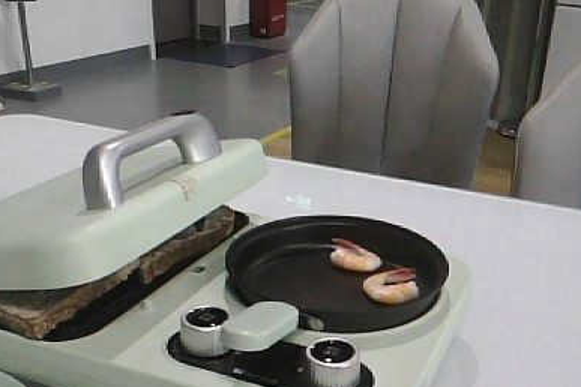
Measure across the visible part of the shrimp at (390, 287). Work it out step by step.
Physical size ≈ 3.7 cm
Endpoints: (364, 293), (414, 282)
Size in pixels = √((414 − 364)² + (293 − 282)²) = 51 px
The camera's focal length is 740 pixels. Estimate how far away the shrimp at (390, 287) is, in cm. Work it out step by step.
Distance = focal length × physical size ÷ size in pixels = 740 × 3.7 ÷ 51 = 53.7 cm
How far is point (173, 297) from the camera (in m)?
0.518
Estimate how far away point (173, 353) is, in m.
0.451
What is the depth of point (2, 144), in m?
1.017
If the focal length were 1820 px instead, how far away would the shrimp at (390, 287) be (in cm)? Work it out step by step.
Distance = focal length × physical size ÷ size in pixels = 1820 × 3.7 ÷ 51 = 132.0 cm
